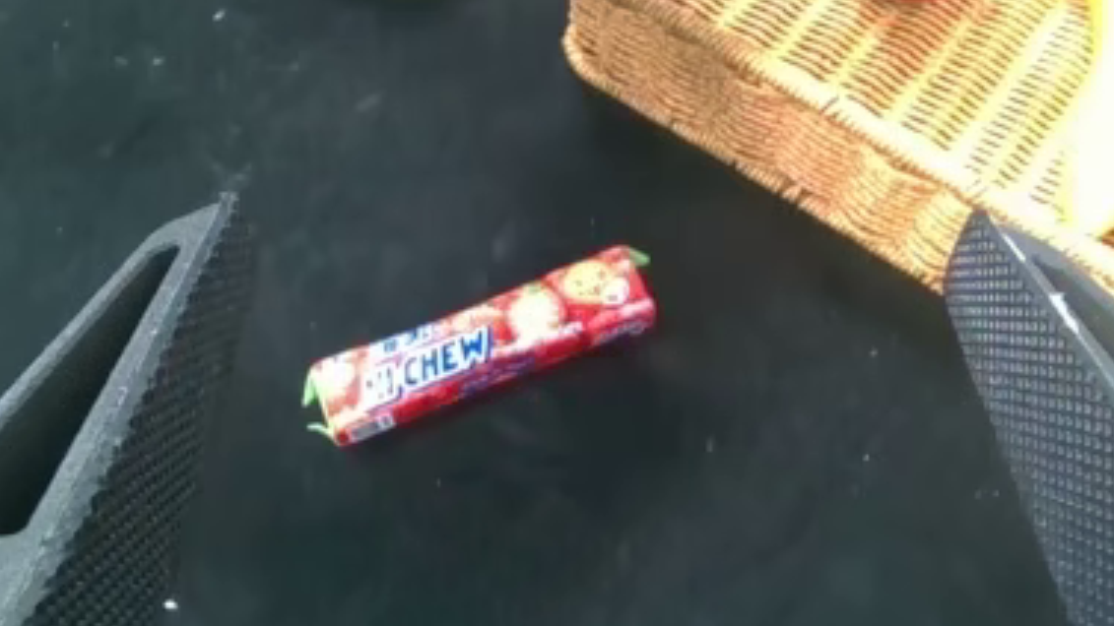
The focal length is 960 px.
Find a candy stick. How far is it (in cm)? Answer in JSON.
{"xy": [474, 344], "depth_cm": 34.8}
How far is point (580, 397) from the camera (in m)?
0.360
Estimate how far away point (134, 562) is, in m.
0.090
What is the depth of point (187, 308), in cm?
10.6
